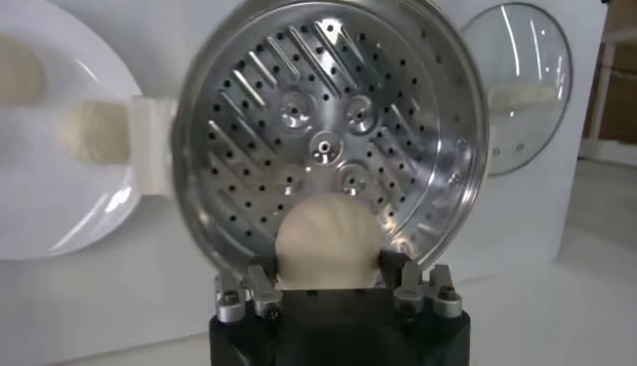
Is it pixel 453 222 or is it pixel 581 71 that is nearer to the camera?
pixel 453 222

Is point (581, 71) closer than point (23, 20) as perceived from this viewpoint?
No

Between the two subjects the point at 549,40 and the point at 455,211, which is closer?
the point at 455,211

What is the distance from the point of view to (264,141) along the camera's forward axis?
0.347 metres

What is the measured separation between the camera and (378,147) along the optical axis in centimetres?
38.7

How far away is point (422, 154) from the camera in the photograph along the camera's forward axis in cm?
40.5

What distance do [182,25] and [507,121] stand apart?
549 millimetres

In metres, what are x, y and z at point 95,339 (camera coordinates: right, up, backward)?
(-0.344, -0.240, -0.503)

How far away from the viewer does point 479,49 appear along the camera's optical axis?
0.555 meters

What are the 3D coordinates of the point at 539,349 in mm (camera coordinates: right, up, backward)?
(334, -251, -488)

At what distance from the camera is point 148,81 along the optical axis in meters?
0.436

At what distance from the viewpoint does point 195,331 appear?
54.4cm

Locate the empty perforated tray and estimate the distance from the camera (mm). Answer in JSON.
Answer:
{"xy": [324, 149], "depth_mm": 365}

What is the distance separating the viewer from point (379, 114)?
1.238 ft

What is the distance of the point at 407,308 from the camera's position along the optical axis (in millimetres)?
149

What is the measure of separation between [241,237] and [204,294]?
242mm

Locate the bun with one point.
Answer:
(327, 239)

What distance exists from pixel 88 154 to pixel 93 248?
0.462 ft

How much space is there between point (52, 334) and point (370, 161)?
1.723ft
